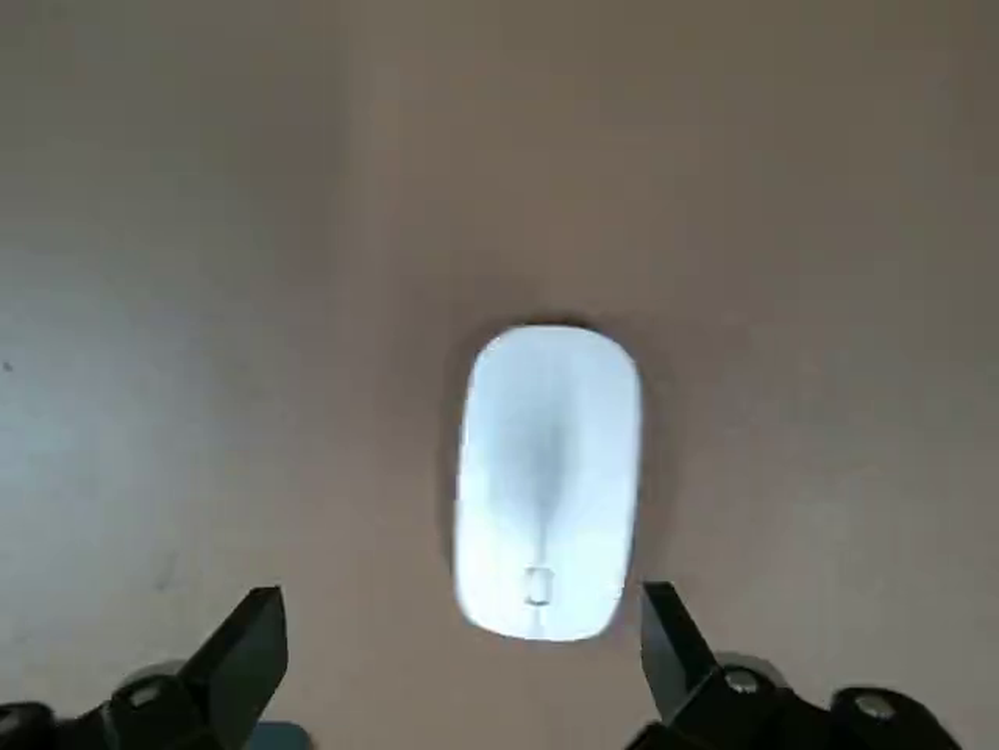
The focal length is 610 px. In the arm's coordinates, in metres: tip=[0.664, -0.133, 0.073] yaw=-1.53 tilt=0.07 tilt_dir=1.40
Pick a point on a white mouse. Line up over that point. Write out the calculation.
White mouse: at (553, 405)
Going straight down, the gripper lands at: (490, 513)
Gap right in the image: about 0.023 m
Gap up in the image: about 0.038 m
Image right, in the arm's axes = (cos(yaw), sin(yaw)) = (cos(-1.53), sin(-1.53)) = (0.041, -0.999)
Image up, in the arm's axes = (-sin(yaw), cos(yaw)) = (0.999, 0.041)
Move = gap right * image right + gap up * image up = 0.023 * (0.041, -0.999) + 0.038 * (0.999, 0.041) = (0.039, -0.021) m
New position = tip + move = (0.664, -0.133) + (0.039, -0.021) = (0.703, -0.154) m
Length of the move = sqrt(0.039^2 + (-0.021)^2) = 0.044 m
Lined up before moving (within 0.02 m)? 0.044 >= 0.02, so no
